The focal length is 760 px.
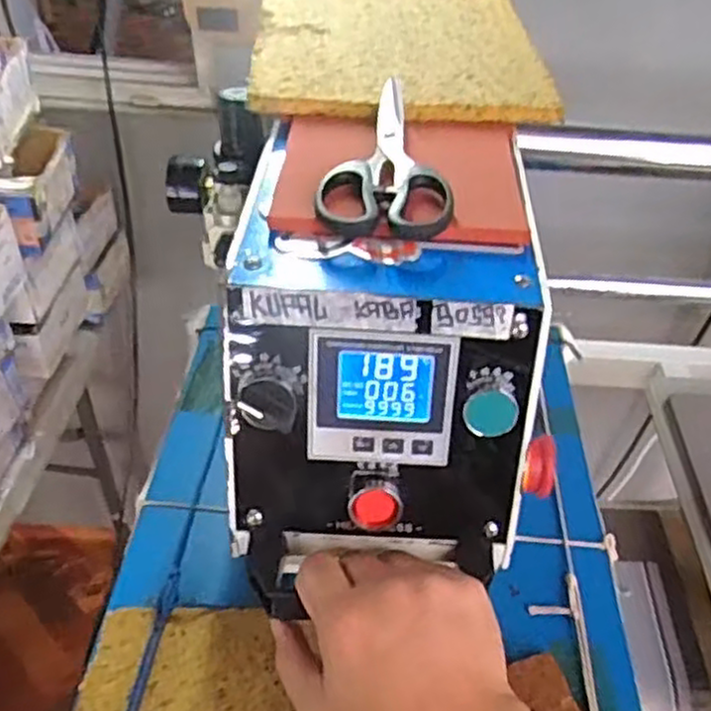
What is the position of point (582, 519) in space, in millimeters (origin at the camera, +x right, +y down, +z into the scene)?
(207, 149, 659)

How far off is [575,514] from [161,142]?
80.1cm

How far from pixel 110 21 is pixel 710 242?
1.258 metres

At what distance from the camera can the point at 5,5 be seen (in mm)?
1237

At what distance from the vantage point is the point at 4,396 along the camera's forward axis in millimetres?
874

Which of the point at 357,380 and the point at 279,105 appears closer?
the point at 357,380

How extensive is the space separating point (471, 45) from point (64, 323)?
651 mm

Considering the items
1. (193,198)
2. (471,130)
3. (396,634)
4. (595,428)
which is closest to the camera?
(396,634)

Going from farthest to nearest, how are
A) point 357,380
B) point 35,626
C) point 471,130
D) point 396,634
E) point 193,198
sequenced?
point 35,626 → point 193,198 → point 471,130 → point 357,380 → point 396,634

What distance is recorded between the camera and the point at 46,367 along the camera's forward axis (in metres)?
0.979

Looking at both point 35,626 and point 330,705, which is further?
point 35,626

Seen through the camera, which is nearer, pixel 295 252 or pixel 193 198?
pixel 295 252

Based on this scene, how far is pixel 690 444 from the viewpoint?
3.400ft

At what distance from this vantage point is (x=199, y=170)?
1.908 feet

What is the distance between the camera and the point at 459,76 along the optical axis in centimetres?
52.8

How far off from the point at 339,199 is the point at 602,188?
104.8cm

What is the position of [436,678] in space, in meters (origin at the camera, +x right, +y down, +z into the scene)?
(0.037, 0.148, 0.334)

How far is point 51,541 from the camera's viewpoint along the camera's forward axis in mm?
1695

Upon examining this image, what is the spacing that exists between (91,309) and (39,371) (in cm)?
16.5

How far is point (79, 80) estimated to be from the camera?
1.165 metres

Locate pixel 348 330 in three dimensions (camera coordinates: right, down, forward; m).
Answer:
(-0.002, -0.011, 0.363)

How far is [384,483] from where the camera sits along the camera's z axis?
0.394 meters

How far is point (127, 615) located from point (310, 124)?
379 mm
